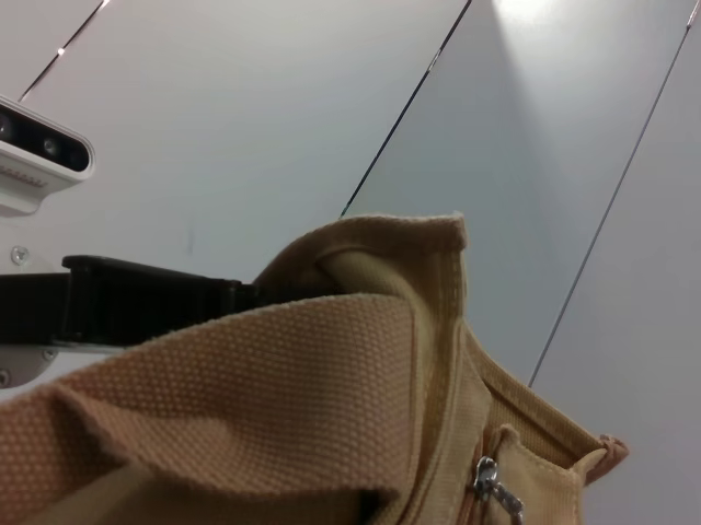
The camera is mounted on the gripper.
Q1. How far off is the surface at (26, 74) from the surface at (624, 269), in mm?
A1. About 608 millimetres

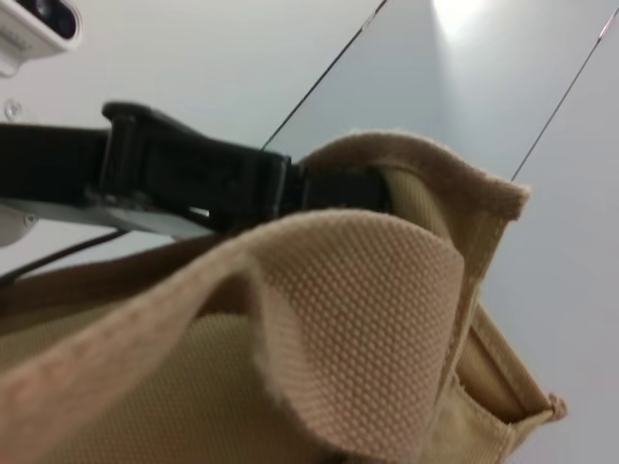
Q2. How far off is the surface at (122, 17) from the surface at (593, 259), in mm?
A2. About 582 millimetres

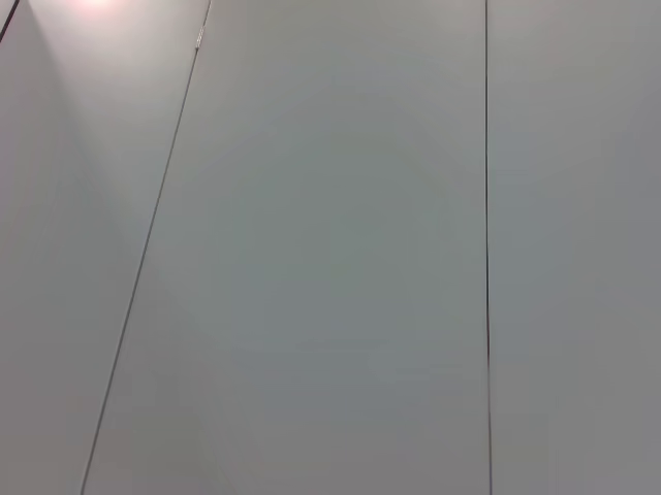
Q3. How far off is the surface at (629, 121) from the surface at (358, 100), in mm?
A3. About 288 millimetres

